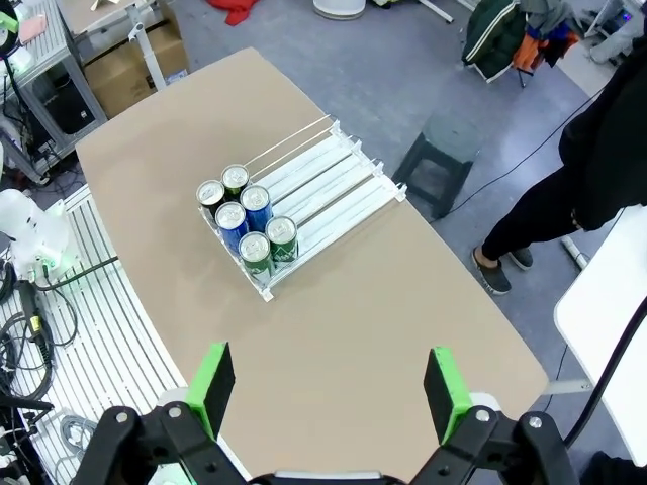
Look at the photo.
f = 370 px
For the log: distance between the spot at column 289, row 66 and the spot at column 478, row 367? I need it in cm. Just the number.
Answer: 208.8
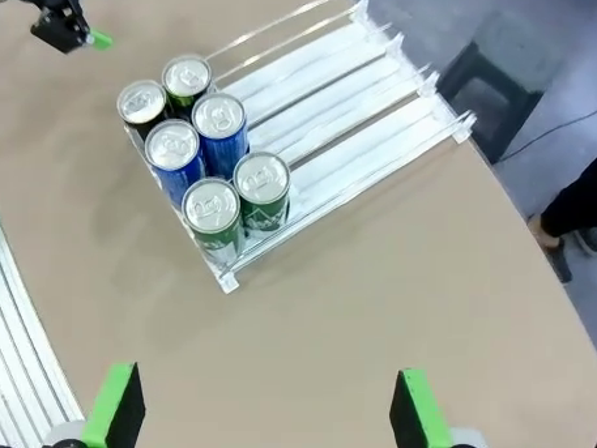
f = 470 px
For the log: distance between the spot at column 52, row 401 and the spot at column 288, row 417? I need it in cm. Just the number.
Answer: 37.2
